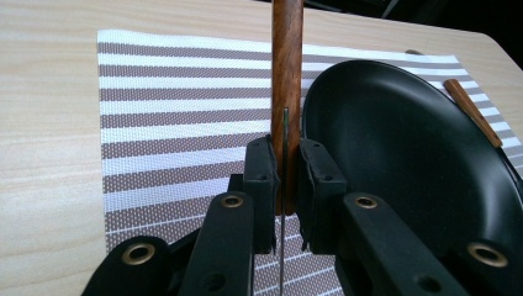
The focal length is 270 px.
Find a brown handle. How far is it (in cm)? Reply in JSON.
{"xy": [453, 86], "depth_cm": 32.9}
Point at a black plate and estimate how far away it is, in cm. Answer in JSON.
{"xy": [415, 156], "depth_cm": 24.6}
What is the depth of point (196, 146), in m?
0.191
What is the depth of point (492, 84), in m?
0.384
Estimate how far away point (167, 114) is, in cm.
19.6
